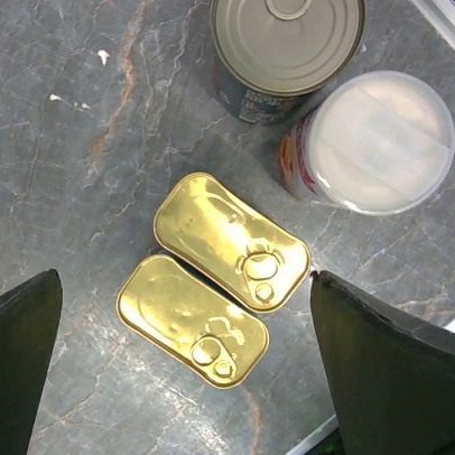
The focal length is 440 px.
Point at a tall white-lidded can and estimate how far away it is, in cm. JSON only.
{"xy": [372, 152], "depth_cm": 20.0}
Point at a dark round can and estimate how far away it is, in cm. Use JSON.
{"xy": [287, 24], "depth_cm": 21.2}
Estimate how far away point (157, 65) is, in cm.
31.9
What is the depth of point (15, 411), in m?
0.112
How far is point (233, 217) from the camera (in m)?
0.277
